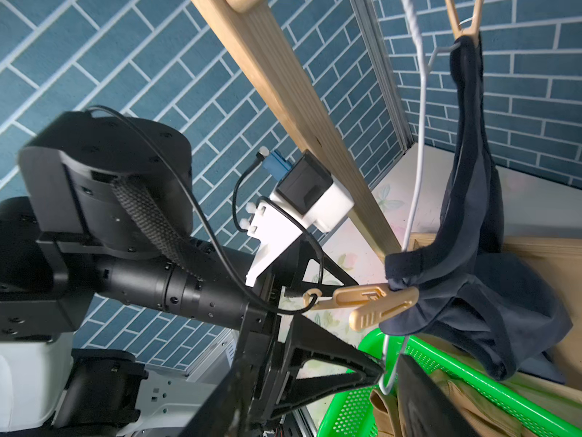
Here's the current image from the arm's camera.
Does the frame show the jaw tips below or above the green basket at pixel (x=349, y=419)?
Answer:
In the frame, the jaw tips are above the green basket at pixel (x=349, y=419).
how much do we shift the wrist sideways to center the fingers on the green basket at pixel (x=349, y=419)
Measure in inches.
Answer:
Roughly 2.1in to the right for the green basket at pixel (x=349, y=419).
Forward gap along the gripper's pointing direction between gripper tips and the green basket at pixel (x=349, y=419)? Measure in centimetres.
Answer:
Close to 18.2cm.
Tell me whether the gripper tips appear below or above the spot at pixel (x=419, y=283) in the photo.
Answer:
The gripper tips appear below the spot at pixel (x=419, y=283) in the photo.
